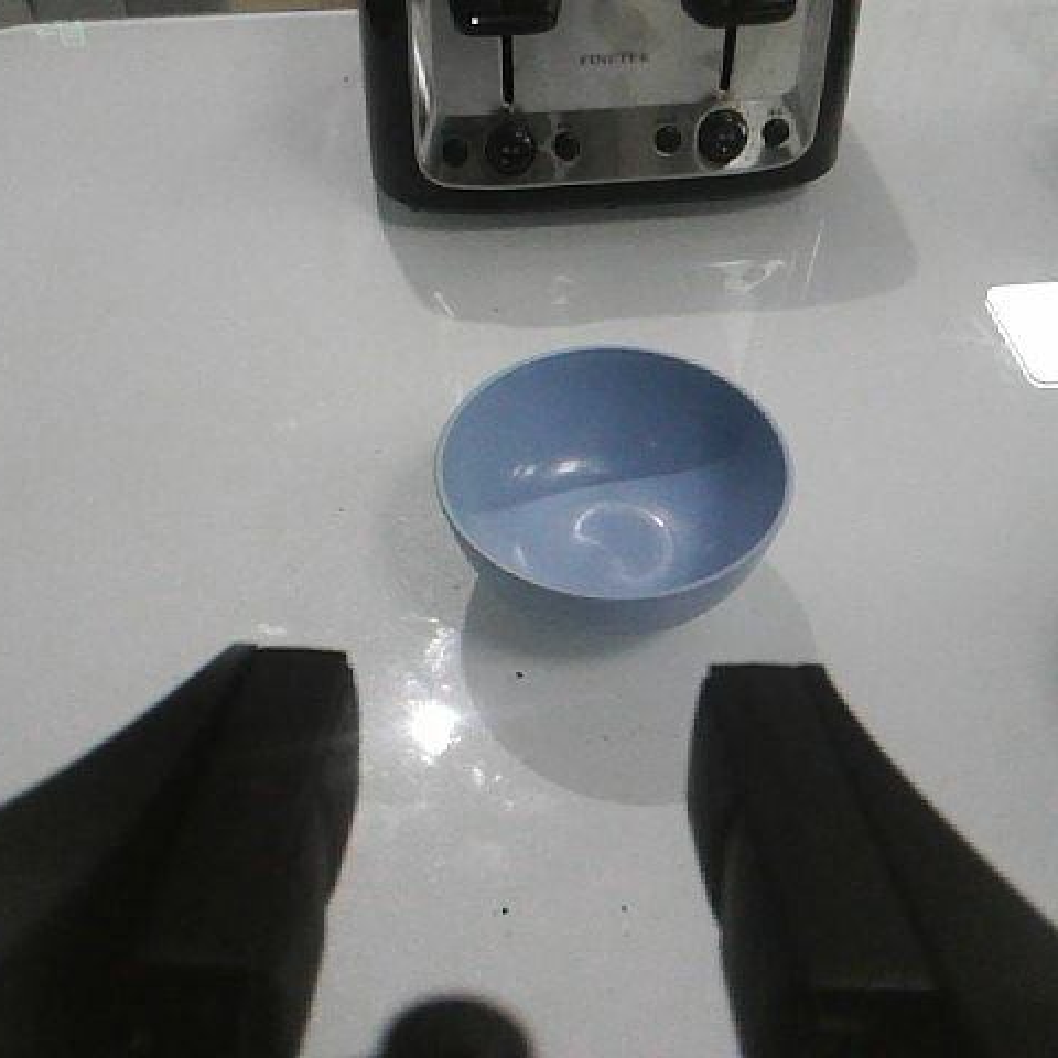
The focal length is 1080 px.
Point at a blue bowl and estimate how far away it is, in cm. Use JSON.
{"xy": [613, 483], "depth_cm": 46.3}
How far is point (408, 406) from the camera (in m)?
0.515
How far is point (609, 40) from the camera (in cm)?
55.1
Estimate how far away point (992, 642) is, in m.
0.415
